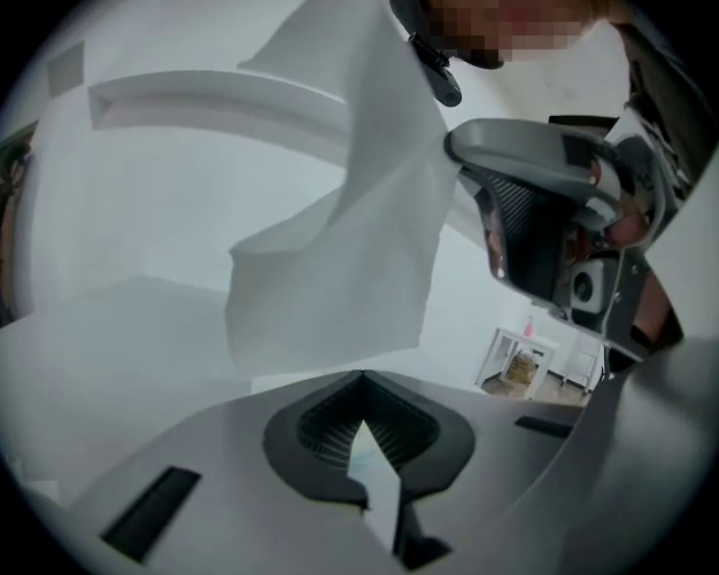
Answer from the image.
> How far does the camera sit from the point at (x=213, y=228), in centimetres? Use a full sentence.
Relative to the camera, the point at (x=213, y=228) sits at a depth of 49.2 centimetres.
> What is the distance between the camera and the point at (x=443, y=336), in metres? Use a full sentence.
The point at (x=443, y=336) is at a depth of 1.109 metres.
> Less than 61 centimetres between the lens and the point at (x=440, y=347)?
No.
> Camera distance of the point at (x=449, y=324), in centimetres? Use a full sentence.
The estimated depth of the point at (x=449, y=324) from the camera is 110.4 centimetres.
